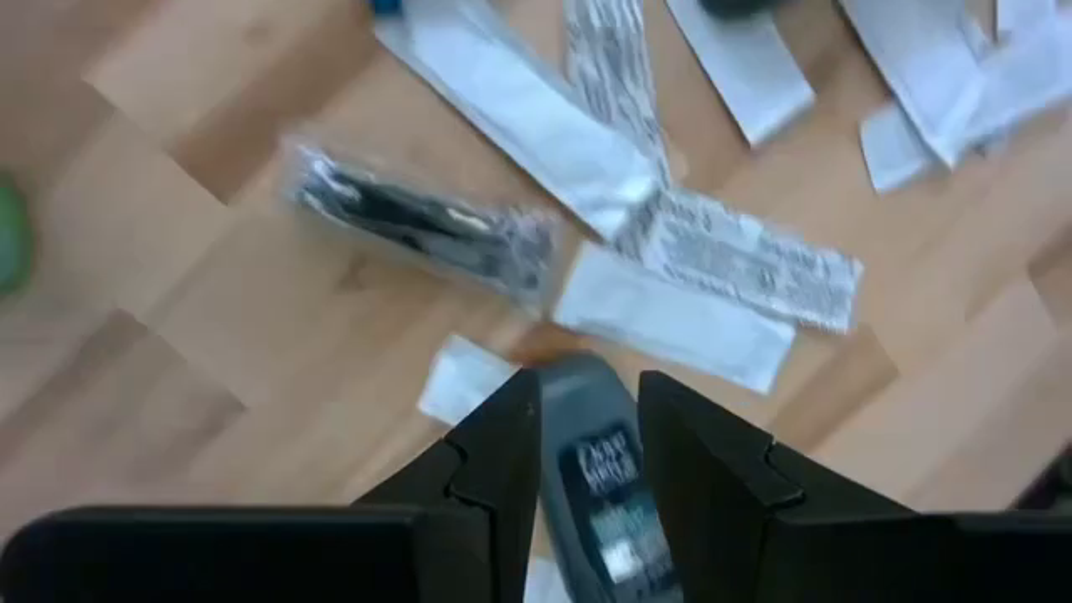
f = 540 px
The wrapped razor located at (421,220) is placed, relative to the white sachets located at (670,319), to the left in this shot.
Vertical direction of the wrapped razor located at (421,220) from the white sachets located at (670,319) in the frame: up
